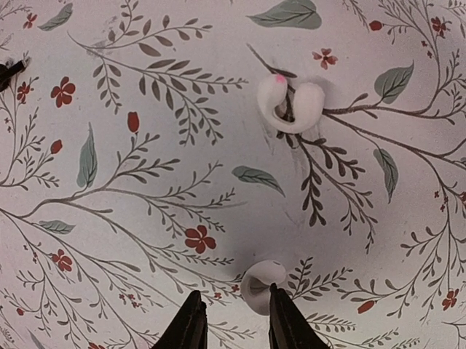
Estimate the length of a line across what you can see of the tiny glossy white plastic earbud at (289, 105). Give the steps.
True size ≈ 2.7 cm
Opposite edges: (257, 97), (321, 113)
Size in the image = √((321 − 257)² + (113 − 97)²) = 66 px
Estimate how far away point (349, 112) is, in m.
0.103
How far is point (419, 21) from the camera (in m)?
0.095
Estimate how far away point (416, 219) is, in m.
0.107
